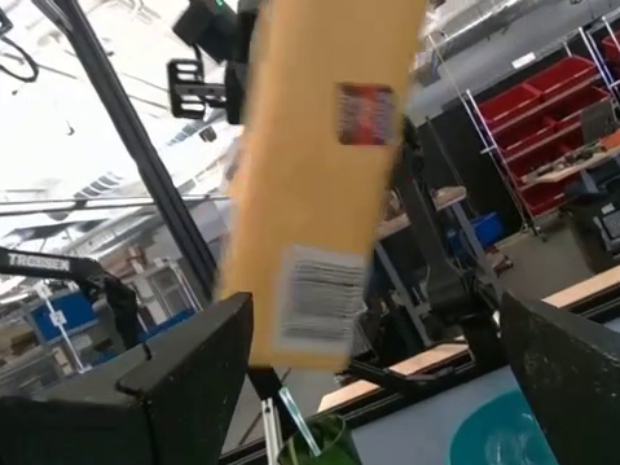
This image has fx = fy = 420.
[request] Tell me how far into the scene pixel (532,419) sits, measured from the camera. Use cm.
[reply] Approximately 40.5 cm.
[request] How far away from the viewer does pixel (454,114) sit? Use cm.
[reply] Approximately 360.5 cm.
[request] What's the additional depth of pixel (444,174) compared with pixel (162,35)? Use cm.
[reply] Approximately 48.2 cm.
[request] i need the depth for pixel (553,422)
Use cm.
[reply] Approximately 8.1 cm.
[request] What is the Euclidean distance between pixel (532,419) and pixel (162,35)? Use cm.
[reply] Approximately 342.0 cm.
